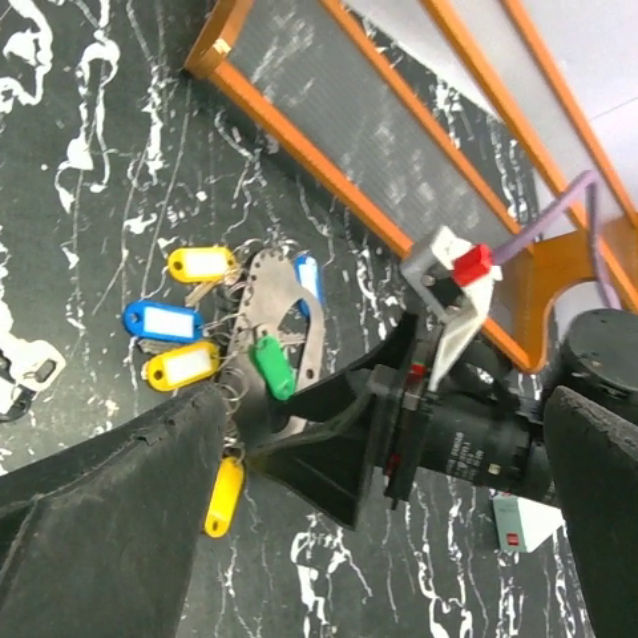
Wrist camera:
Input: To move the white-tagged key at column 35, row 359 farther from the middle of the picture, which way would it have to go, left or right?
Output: Left
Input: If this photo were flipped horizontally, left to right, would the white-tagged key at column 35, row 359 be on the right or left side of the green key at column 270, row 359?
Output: Right
